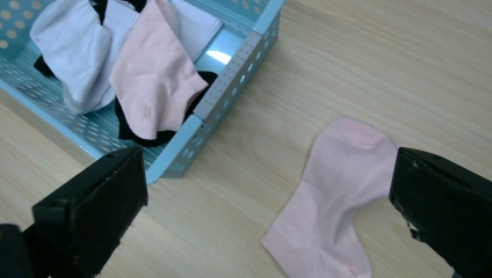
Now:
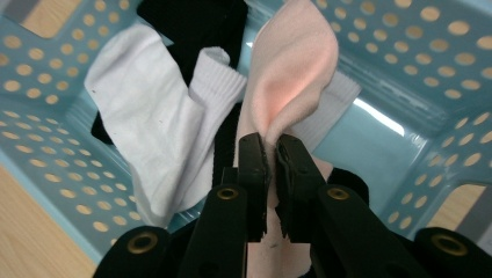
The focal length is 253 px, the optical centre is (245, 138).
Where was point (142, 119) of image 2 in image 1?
[71, 50]
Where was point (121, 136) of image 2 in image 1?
[56, 64]
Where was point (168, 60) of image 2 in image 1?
[92, 12]
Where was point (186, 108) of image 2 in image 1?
[97, 31]
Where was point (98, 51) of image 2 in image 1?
[41, 10]
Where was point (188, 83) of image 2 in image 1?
[102, 22]
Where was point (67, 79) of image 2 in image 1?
[16, 29]
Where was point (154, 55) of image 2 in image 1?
[83, 11]
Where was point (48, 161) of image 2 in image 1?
out of view
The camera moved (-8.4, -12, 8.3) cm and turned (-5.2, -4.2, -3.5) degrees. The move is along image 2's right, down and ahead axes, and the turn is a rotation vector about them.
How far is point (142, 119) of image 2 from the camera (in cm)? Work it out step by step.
Match in image 1: (71, 50)
Lens distortion: small
Corrected for the turn = (71, 50) rotated by (5.2, 4.2, 3.5) degrees = (97, 18)
Shift in y = 18 - 119 = -101 px
Pixels from centre = 18 - 138 = -120 px
Depth = (focal length × move down - pixels from centre × move ahead) / shift = (253 × (-12) - (-120) × 8.3) / (-101) = (-3036 - (-996)) / (-101) = -2040 / (-101) = 20.2 cm
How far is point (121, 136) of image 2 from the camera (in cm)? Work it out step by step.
Match in image 1: (56, 64)
Lens distortion: small
Corrected for the turn = (56, 64) rotated by (5.2, 4.2, 3.5) degrees = (83, 32)
Shift in y = 32 - 136 = -104 px
Pixels from centre = 32 - 138 = -106 px
Depth = (focal length × move down - pixels from centre × move ahead) / shift = (253 × (-12) - (-106) × 8.3) / (-104) = (-3036 - (-879.8)) / (-104) = -2156.2 / (-104) = 20.7 cm
